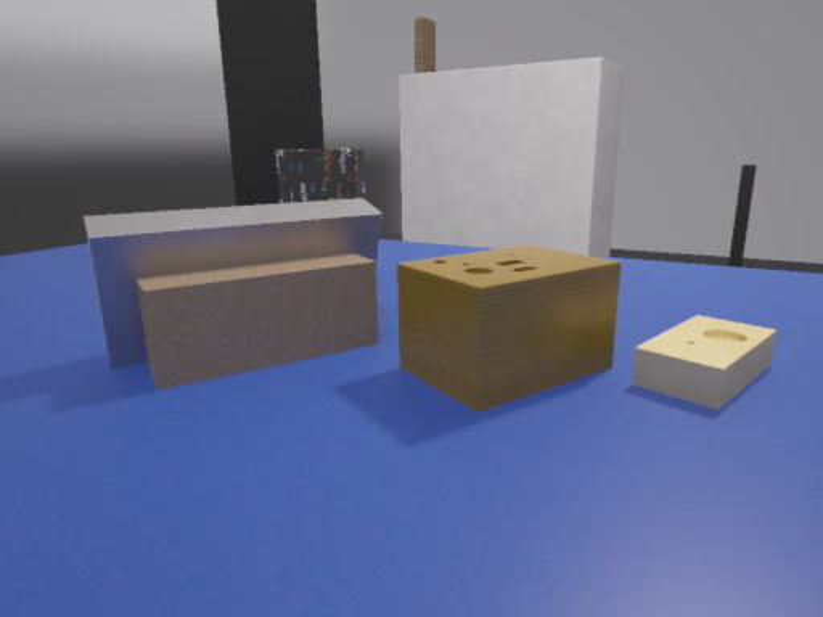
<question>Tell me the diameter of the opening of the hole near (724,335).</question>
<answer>22 millimeters</answer>
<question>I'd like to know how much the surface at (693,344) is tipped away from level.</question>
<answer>0°</answer>
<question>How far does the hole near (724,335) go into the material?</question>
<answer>4 millimeters</answer>
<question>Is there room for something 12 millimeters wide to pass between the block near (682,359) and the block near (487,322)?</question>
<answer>yes</answer>
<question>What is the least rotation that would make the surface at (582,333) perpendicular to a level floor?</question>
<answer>0°</answer>
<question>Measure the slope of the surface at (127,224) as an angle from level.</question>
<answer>15°</answer>
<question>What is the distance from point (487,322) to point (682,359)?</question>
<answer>100 millimeters</answer>
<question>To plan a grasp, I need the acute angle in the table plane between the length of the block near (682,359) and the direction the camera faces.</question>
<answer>47°</answer>
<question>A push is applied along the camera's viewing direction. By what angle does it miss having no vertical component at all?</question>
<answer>16°</answer>
